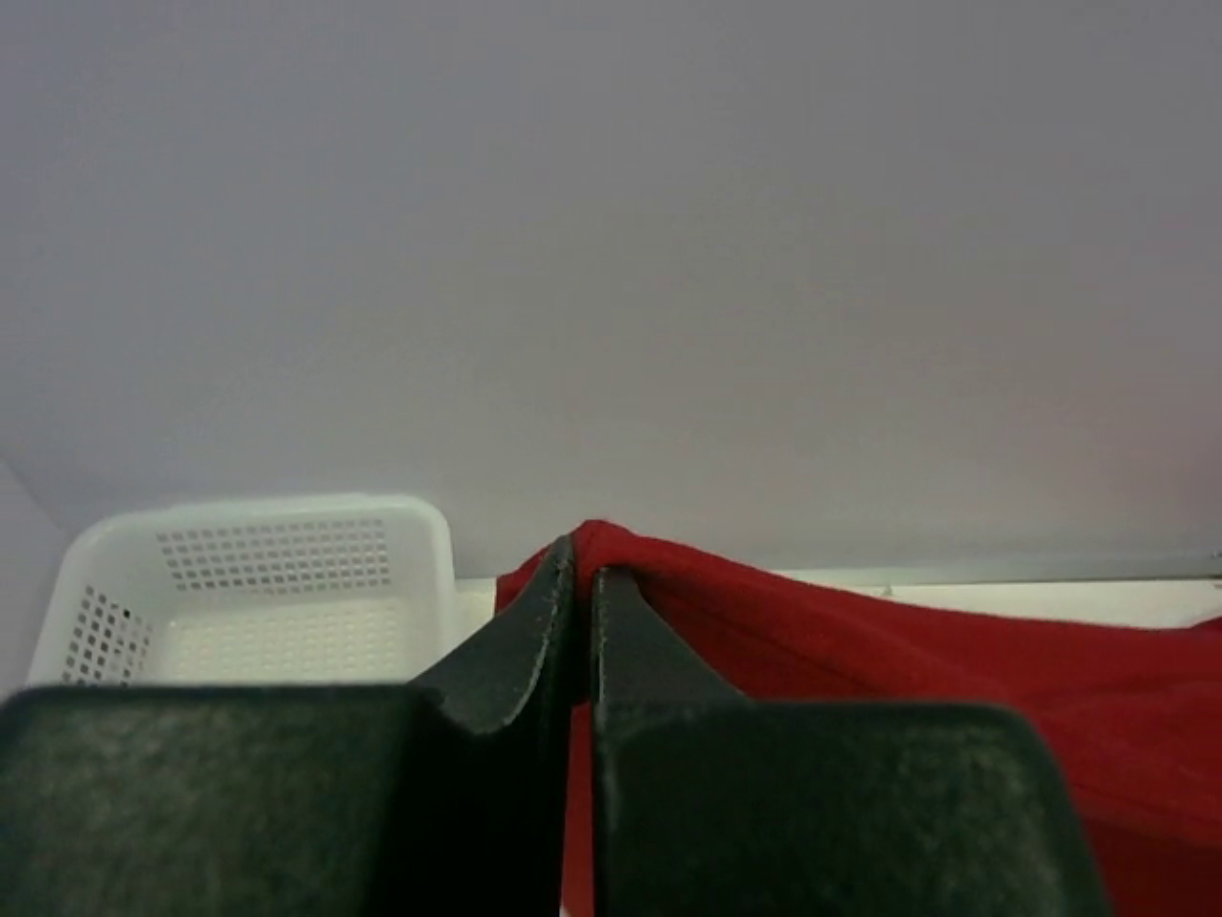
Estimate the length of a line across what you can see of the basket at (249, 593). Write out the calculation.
Actual span: about 26.9 cm
Edge pixels: (52, 594), (455, 585)
Span in the image = sqrt((455 - 52)^2 + (594 - 585)^2) = 403 px
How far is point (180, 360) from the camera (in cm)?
45.0
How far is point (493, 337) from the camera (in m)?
0.46
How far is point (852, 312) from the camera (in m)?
0.48
